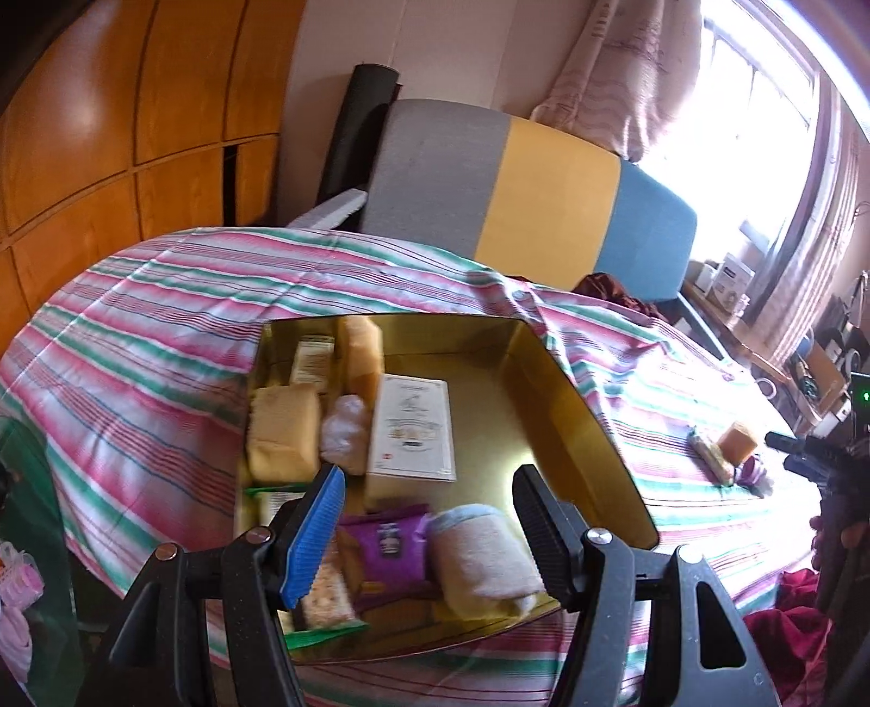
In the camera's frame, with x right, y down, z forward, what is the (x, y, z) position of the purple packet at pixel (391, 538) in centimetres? (-2.1, 9.0, 17.3)
